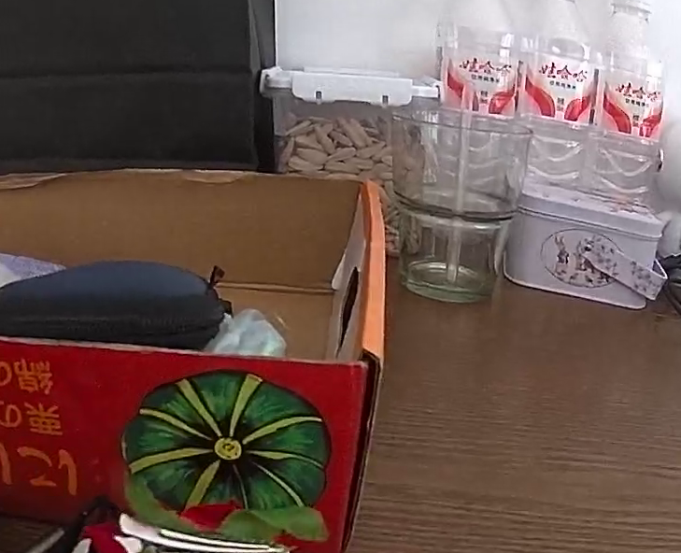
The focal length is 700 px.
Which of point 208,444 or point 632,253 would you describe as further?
point 632,253

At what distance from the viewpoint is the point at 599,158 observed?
514 mm

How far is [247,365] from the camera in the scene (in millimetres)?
177

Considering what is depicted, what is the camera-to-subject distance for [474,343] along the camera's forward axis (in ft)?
1.22

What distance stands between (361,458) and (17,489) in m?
0.11

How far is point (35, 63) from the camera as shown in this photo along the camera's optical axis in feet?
1.48

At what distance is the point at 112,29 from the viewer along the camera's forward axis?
442mm

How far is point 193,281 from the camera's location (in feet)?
0.67

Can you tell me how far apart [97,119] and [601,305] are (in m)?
0.37

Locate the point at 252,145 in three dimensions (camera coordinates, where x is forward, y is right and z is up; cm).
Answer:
(46.0, -5.6, 8.9)

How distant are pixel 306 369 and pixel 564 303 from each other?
1.016 feet

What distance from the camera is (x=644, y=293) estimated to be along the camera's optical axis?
44.2cm

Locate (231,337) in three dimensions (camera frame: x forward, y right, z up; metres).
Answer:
(0.219, -0.035, -0.019)

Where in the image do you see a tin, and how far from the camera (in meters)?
[574,251], 0.450 meters

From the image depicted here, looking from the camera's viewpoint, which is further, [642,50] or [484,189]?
[642,50]

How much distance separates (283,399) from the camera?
180 millimetres

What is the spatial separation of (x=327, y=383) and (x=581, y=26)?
17.41 inches

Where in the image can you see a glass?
[456,220]

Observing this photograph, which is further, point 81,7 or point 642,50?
point 642,50
